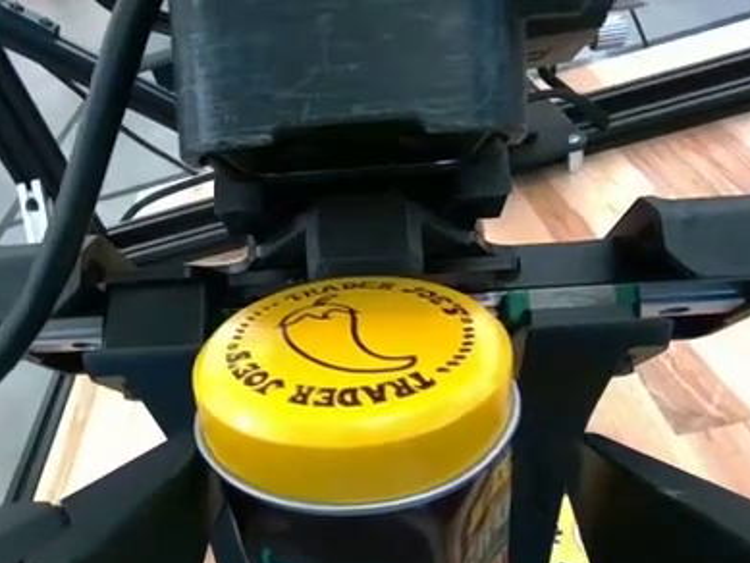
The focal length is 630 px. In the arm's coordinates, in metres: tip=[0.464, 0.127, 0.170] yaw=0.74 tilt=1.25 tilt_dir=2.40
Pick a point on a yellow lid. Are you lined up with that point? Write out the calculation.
Yellow lid: at (353, 363)
Going straight down, the gripper lands at: (398, 455)
Error right in the image ≈ -0.001 m
Error up in the image ≈ -0.006 m (as if seen from straight overhead; perspective puts the point's pixel above the landing spot)
Image right, in the arm's axes = (cos(yaw), sin(yaw)) = (cos(0.74), sin(0.74)) = (0.738, 0.674)
Image up, in the arm's axes = (-sin(yaw), cos(yaw)) = (-0.674, 0.738)
Move = error right · image right + error up · image up = -0.001 · (0.738, 0.674) + (-0.006) · (-0.674, 0.738) = (0.003, -0.005) m
Target = tip + move = (0.464, 0.127) + (0.003, -0.005) = (0.467, 0.122) m
Distance to move = √(0.003² + (-0.005)²) = 0.006 m
Lined up (within 0.02 m)? 0.006 < 0.02, so yes
